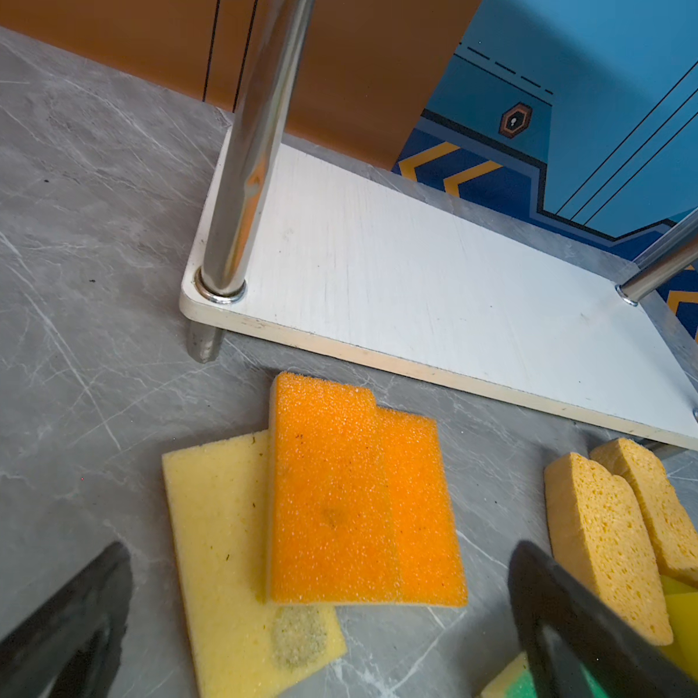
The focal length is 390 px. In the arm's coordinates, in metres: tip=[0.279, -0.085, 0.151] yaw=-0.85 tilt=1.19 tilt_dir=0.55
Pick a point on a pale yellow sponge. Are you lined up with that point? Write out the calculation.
Pale yellow sponge: pixel (260, 645)
Going straight down, the gripper lands at: (216, 627)
Error right in the picture: about 0.021 m
Error up in the picture: about -0.006 m
Picture right, in the arm's axes = (cos(yaw), sin(yaw)) = (cos(-0.85), sin(-0.85)) = (0.660, -0.751)
Picture up, in the arm's axes = (-sin(yaw), cos(yaw)) = (0.751, 0.660)
Move = error right * picture right + error up * picture up = 0.021 * (0.660, -0.751) + (-0.006) * (0.751, 0.660) = (0.009, -0.020) m
Target = tip + move = (0.279, -0.085) + (0.009, -0.020) = (0.288, -0.105) m
Length of the move = sqrt(0.009^2 + (-0.020)^2) = 0.022 m
Lined up (within 0.02 m)? 0.022 >= 0.02, so no
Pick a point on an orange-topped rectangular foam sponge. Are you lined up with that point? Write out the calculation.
Orange-topped rectangular foam sponge: pixel (431, 568)
Going straight down, the gripper lands at: (216, 627)
Error right in the picture: about 0.123 m
Error up in the picture: about 0.031 m
Picture right, in the arm's axes = (cos(yaw), sin(yaw)) = (cos(-0.85), sin(-0.85)) = (0.660, -0.751)
Picture up, in the arm's axes = (-sin(yaw), cos(yaw)) = (0.751, 0.660)
Move = error right * picture right + error up * picture up = 0.123 * (0.660, -0.751) + 0.031 * (0.751, 0.660) = (0.104, -0.072) m
Target = tip + move = (0.279, -0.085) + (0.104, -0.072) = (0.383, -0.157) m
Length of the move = sqrt(0.104^2 + (-0.072)^2) = 0.126 m
Lined up (within 0.02 m)? 0.126 >= 0.02, so no
